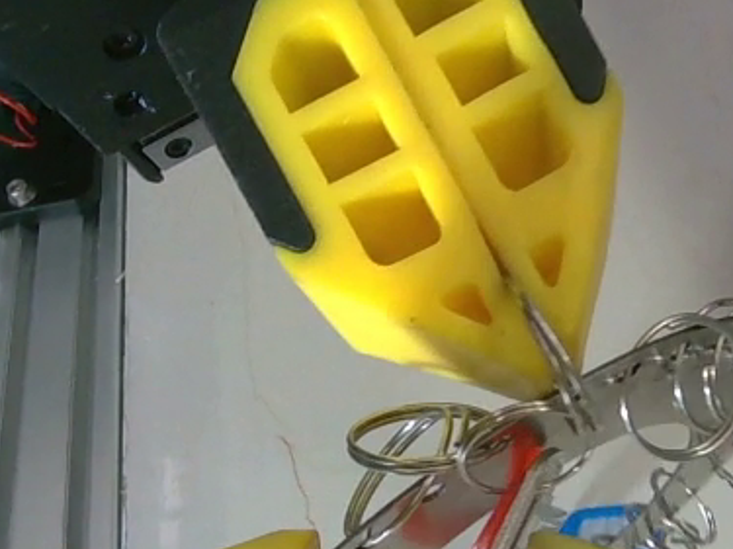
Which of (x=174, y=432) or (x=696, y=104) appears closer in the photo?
(x=174, y=432)

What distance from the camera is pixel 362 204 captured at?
0.100 metres

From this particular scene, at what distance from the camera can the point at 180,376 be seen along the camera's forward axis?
1.070 feet

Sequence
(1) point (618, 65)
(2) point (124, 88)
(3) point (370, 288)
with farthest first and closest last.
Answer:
(1) point (618, 65) → (2) point (124, 88) → (3) point (370, 288)

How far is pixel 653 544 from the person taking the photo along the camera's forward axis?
0.838ft

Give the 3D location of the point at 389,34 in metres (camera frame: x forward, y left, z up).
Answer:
(0.103, -0.003, 0.032)

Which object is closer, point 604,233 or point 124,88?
point 604,233

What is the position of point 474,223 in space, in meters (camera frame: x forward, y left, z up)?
(0.098, -0.014, 0.006)

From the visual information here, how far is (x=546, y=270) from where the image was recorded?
100 mm

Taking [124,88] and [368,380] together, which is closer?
[124,88]

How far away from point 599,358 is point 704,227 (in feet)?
0.272

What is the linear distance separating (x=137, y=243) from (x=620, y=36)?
10.81 inches

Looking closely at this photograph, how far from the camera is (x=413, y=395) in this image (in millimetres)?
306

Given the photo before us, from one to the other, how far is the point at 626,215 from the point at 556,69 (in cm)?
26.0

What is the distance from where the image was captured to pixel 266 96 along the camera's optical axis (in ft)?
0.336

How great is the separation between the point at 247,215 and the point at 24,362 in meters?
0.117

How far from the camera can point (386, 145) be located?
0.104 meters

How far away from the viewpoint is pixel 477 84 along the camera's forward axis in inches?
4.15

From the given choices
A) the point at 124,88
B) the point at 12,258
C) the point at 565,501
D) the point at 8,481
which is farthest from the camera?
the point at 12,258

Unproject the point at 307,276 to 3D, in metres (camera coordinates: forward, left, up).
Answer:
(0.100, 0.007, 0.000)

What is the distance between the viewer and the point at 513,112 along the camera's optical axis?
0.101 meters

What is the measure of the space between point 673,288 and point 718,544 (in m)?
0.108

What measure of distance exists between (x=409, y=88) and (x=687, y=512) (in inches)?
8.86
